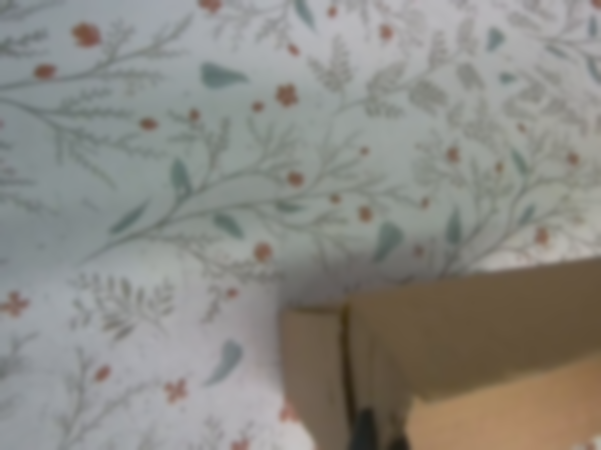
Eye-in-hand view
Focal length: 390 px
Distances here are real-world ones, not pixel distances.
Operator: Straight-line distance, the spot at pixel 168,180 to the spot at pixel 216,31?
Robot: About 10.9 centimetres.
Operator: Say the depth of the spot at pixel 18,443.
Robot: About 22.8 centimetres.
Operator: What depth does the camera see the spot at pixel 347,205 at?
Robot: About 28.2 centimetres.
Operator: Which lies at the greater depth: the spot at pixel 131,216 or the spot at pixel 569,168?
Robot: The spot at pixel 569,168.
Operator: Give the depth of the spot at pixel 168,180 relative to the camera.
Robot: About 26.5 centimetres.
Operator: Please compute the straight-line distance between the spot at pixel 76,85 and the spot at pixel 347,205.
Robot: About 18.3 centimetres.
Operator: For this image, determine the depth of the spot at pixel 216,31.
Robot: About 29.1 centimetres.
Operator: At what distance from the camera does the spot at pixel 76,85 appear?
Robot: About 26.7 centimetres.
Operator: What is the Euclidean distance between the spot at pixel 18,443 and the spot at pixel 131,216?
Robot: About 11.7 centimetres.
